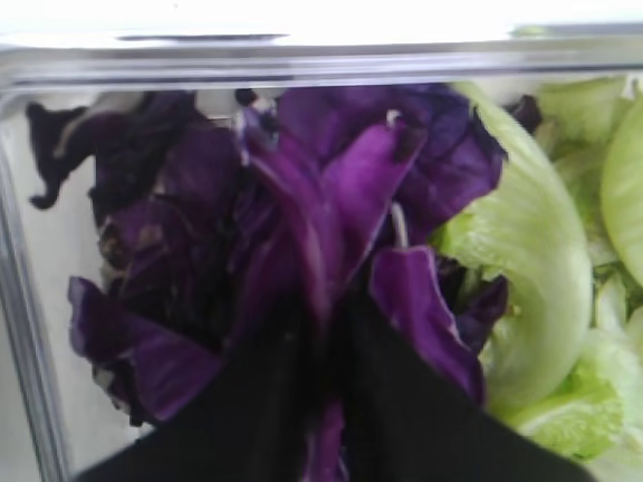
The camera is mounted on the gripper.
farther from camera (the spot at column 585, row 434 vs the spot at column 344, row 436): The spot at column 585, row 434
farther from camera (the spot at column 597, row 347 vs the spot at column 145, row 188): The spot at column 597, row 347
viewer distance to the spot at column 214, row 405: 7.5 centimetres
the spot at column 585, row 434 distance from the spot at column 214, row 405: 11.4 centimetres
the spot at column 278, row 135 observed depth: 10.9 centimetres
